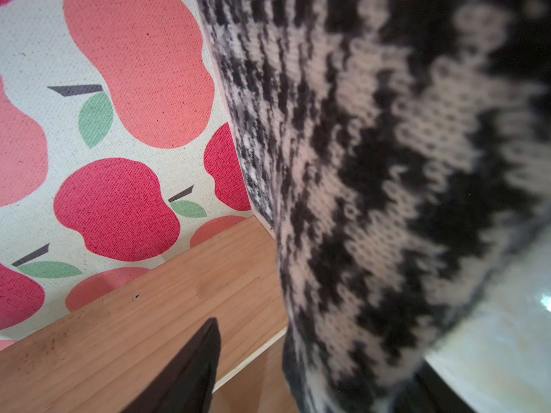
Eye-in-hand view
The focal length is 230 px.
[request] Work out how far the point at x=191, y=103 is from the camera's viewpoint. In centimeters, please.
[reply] 34.6
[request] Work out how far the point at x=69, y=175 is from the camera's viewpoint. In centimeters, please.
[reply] 32.3
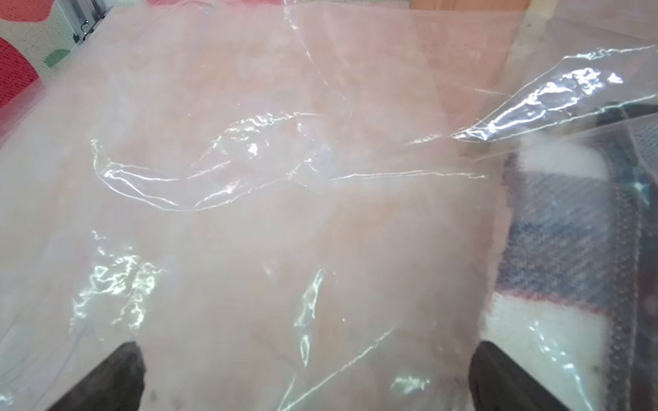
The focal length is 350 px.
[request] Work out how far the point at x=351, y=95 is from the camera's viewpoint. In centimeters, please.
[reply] 26.4
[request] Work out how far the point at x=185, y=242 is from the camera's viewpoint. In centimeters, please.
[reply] 19.6
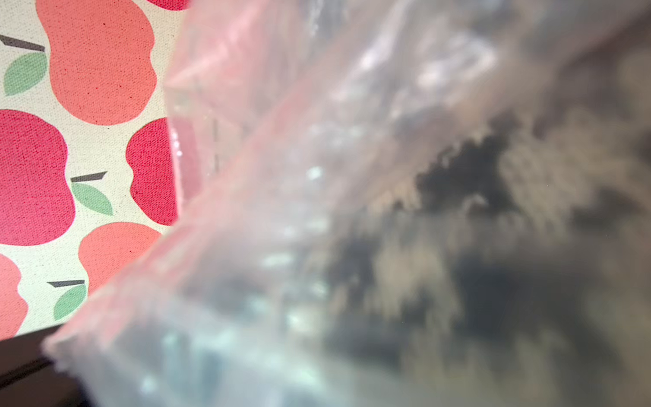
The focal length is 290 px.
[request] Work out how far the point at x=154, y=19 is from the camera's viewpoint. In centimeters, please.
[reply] 43.8
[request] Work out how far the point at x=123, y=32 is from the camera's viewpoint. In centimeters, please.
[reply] 42.3
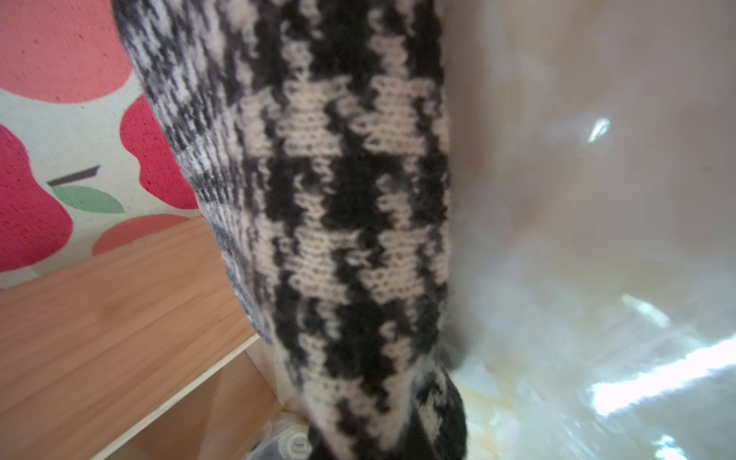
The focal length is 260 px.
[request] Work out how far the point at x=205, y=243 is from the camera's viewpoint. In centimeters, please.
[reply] 34.4
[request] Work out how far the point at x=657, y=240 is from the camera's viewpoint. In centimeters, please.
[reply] 6.2
